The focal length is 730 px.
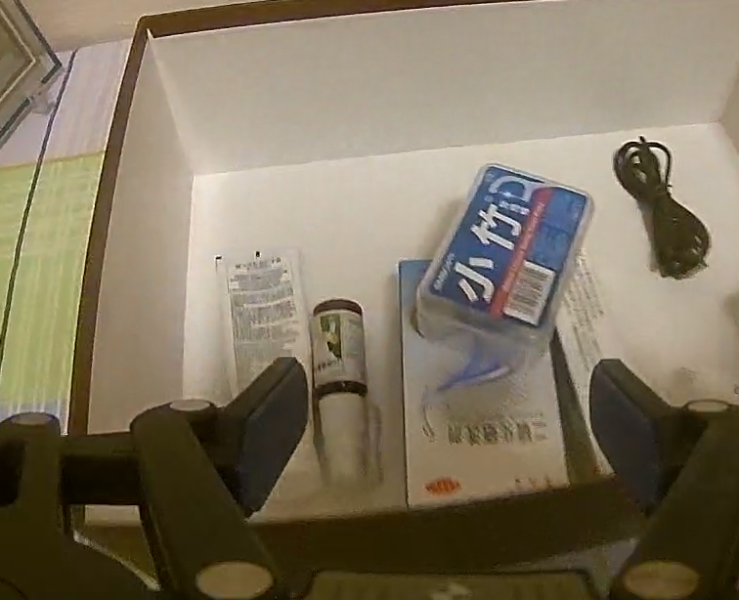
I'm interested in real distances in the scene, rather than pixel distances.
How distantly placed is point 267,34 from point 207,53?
0.108 feet

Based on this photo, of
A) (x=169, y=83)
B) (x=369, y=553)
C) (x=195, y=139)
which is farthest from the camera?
(x=195, y=139)

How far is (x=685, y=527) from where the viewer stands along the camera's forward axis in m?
0.07

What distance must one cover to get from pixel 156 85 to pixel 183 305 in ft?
0.37

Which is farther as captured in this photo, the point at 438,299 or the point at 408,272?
the point at 408,272

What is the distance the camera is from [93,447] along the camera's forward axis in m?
0.10

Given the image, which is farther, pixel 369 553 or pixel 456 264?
pixel 456 264

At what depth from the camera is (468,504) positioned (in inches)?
7.76

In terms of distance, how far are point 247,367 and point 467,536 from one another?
6.04 inches

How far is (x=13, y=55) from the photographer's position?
0.44 meters

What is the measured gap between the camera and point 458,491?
279 mm

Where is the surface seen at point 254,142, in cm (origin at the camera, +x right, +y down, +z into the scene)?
(-6.6, -8.8, 40.4)

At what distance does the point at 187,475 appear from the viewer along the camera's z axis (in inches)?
3.42

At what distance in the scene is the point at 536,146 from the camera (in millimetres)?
422

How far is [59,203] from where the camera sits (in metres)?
0.42

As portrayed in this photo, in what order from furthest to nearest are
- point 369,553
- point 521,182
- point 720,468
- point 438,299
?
point 521,182, point 438,299, point 369,553, point 720,468

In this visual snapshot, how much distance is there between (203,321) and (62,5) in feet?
0.92

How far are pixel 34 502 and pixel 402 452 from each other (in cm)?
25.9

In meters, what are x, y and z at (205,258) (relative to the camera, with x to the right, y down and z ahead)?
(-0.090, -0.021, 0.393)

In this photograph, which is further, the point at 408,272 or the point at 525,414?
the point at 408,272

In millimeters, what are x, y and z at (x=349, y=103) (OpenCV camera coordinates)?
(-12, -106, 385)

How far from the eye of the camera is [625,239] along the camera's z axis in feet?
1.25

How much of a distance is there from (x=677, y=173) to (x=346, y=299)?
0.22 metres
